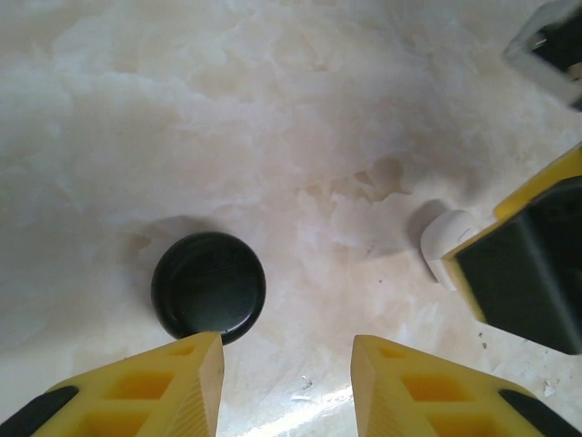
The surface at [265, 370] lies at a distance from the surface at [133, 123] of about 132 millimetres.
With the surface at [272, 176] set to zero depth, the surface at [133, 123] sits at -29 millimetres.
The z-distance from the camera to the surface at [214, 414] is 83 millimetres.
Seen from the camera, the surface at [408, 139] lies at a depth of 240 millimetres.
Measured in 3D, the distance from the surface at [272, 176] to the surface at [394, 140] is 95 millimetres.
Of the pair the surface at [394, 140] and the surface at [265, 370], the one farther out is the surface at [394, 140].
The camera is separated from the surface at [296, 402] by 179 millimetres.
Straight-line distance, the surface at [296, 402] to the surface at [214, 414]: 108 millimetres.
